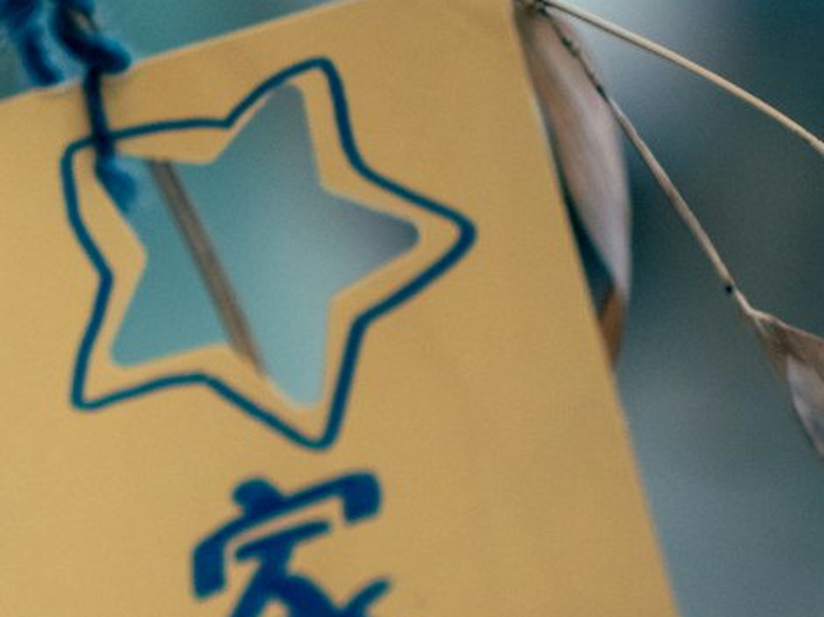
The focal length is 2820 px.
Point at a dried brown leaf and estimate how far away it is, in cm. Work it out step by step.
Location: (582, 160)
Endpoints: (537, 6), (616, 361)
Span in the image = √((616 − 537)² + (361 − 6)²) = 364 px
Physical span ≈ 1.7 cm
Depth = focal length × physical span ÷ span in the image = 2820 × 1.7 ÷ 364 = 13.2 cm
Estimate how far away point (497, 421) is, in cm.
12.8
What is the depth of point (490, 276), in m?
0.129
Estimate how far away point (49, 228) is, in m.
0.130
